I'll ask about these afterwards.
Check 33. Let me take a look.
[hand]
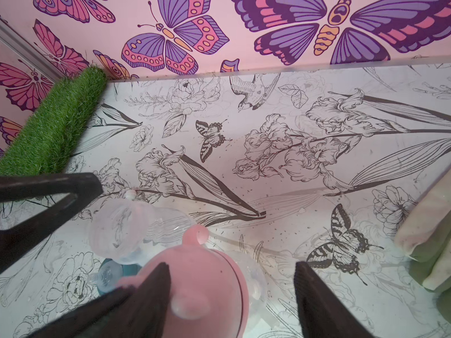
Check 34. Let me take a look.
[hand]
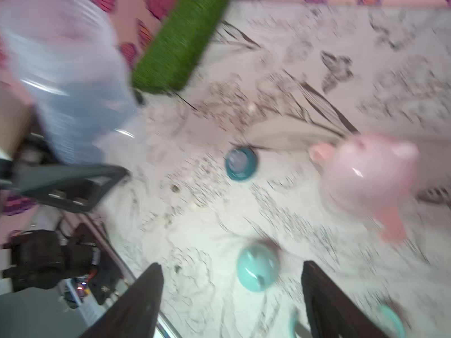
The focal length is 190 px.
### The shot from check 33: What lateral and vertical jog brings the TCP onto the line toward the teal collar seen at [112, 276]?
left by 17.4 cm, down by 16.8 cm

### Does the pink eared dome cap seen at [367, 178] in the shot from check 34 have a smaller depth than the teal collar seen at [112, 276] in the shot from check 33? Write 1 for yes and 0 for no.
1

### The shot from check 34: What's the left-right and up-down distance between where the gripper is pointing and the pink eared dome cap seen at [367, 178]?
right by 10.8 cm, up by 1.1 cm

